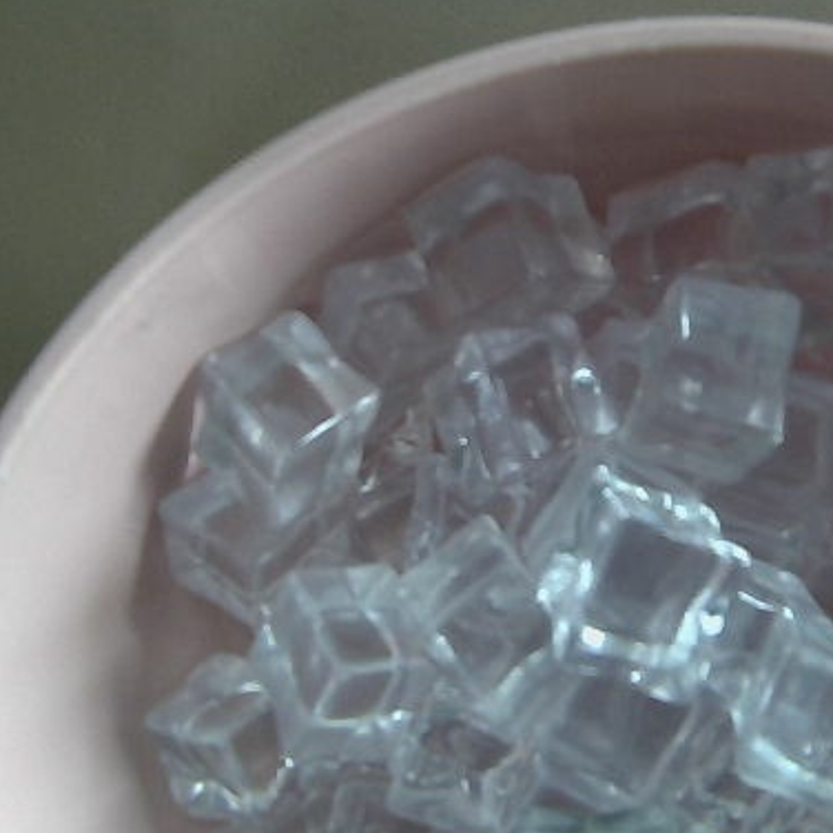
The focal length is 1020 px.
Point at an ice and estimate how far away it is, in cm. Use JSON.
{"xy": [705, 417], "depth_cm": 15.0}
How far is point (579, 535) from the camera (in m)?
0.147
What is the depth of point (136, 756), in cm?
17.3
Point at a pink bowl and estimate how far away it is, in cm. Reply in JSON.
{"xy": [54, 625], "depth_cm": 14.9}
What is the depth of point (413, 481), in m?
0.175
